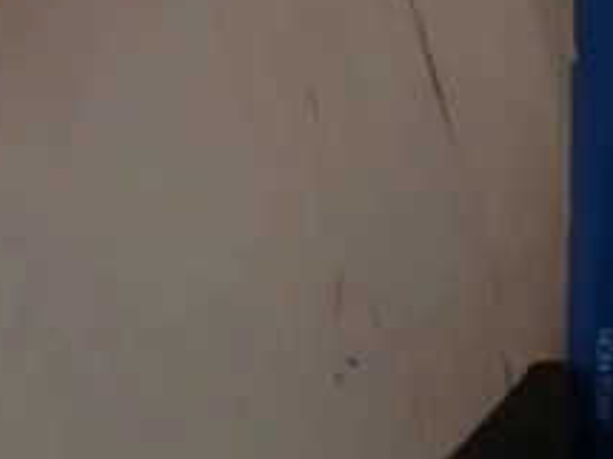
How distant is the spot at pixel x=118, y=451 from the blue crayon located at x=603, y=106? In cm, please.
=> 5.4
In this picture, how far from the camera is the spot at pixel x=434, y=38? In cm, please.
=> 7.9
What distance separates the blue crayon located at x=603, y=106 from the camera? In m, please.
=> 0.076
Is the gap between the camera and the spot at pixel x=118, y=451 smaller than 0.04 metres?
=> No.
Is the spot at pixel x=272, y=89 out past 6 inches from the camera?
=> No.
